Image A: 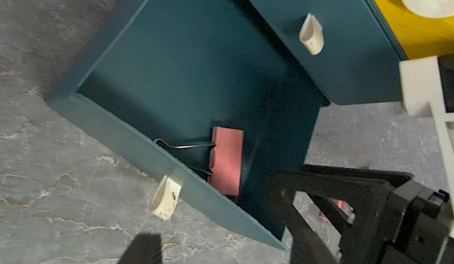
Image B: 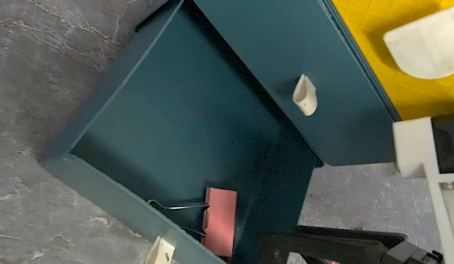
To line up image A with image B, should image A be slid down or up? Down
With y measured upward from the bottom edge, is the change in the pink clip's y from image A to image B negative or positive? Negative
